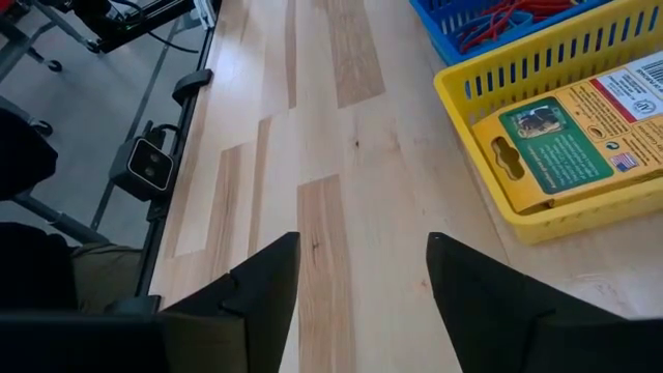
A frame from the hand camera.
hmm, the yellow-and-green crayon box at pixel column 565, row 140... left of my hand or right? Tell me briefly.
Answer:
I'm going with right.
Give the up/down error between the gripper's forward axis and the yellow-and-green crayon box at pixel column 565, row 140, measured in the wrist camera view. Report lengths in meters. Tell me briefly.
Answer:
0.014 m up.
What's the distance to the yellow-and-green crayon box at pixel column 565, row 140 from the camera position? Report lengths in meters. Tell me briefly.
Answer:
The camera is 0.190 m from the yellow-and-green crayon box at pixel column 565, row 140.
